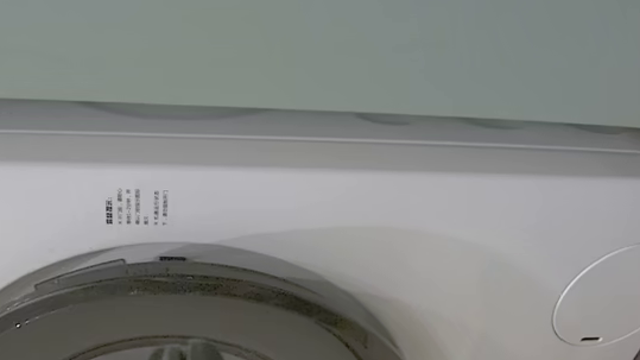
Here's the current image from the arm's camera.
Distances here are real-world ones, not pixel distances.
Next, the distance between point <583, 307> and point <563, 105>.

About 20.1 cm

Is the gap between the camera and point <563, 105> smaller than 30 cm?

No

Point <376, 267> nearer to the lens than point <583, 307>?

Yes

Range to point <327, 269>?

About 46.7 cm

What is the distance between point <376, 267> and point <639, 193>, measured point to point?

About 20.5 cm

